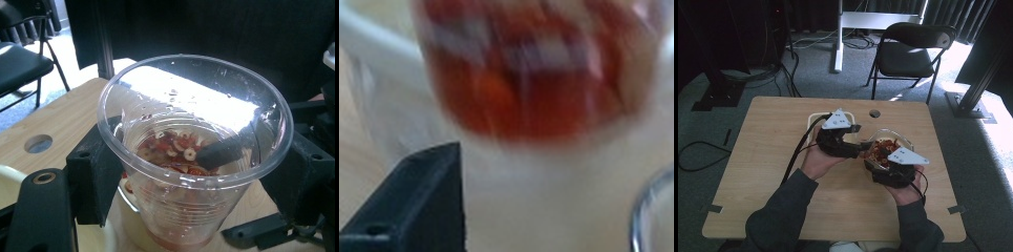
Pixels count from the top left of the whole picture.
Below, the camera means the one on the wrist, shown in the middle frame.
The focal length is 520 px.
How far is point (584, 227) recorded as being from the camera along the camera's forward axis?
22.7 cm

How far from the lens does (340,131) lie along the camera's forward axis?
1.344ft

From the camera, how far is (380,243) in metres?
0.067

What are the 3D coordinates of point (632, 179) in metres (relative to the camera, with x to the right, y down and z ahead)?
(0.061, 0.026, 0.242)

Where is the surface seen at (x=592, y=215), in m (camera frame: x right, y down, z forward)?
(0.039, 0.040, 0.227)

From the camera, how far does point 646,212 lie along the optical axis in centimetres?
16.0

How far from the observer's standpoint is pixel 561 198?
20.8 cm

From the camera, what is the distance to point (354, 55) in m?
0.238

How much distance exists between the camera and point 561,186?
0.665 feet

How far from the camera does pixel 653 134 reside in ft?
0.756

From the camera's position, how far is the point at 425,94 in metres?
0.218

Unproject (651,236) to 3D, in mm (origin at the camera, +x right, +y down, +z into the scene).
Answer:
(46, 35, 158)
